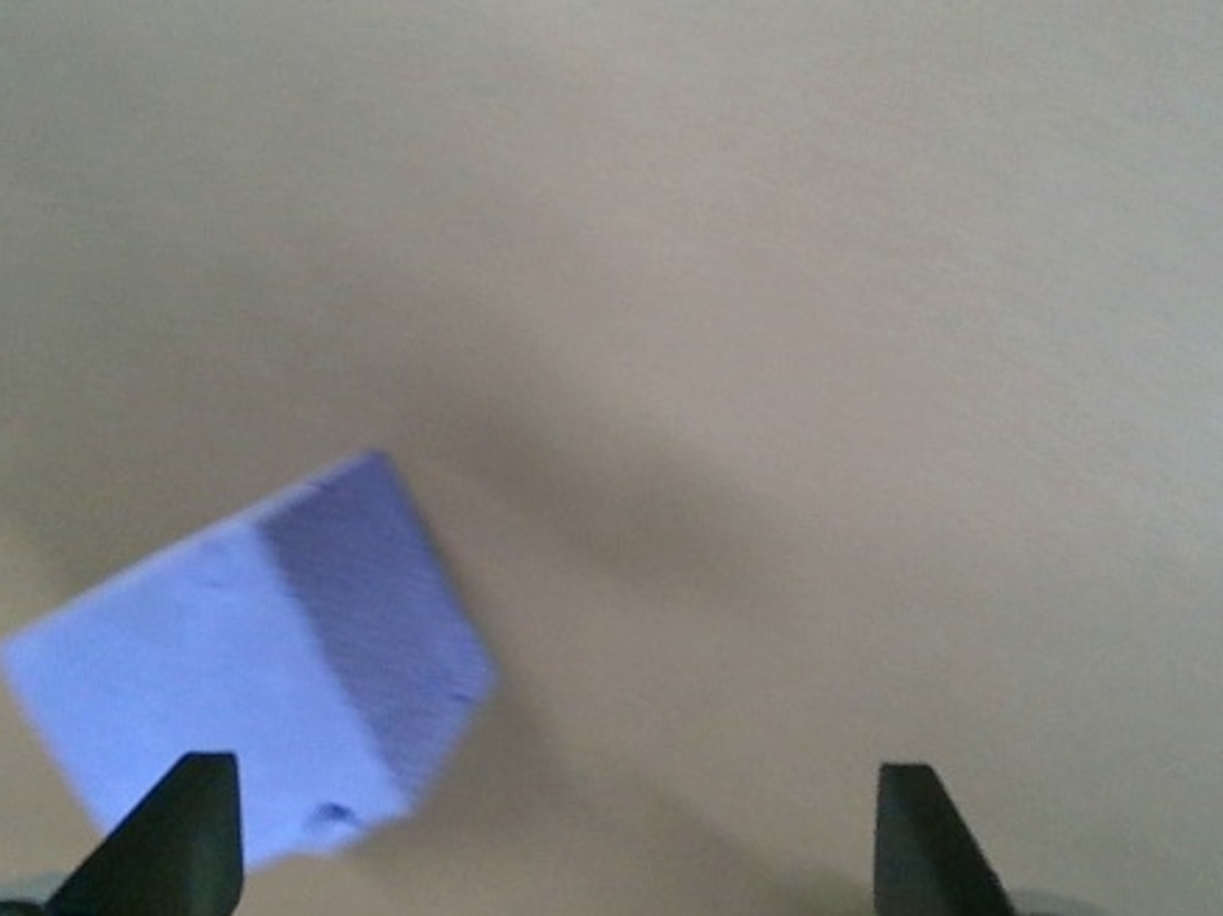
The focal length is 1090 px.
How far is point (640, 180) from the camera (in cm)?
22.5
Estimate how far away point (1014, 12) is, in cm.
20.8
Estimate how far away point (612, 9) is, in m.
0.219
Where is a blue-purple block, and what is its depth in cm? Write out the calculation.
Pixel: (300, 640)
Endpoints: (77, 786), (454, 597)
Size in pixels = sqrt((454 - 77)^2 + (786 - 597)^2) = 422 px
Real size: about 8.1 cm
Depth = focal length * real size / size in pixels = 1090 * 8.1 / 422 = 20.9 cm
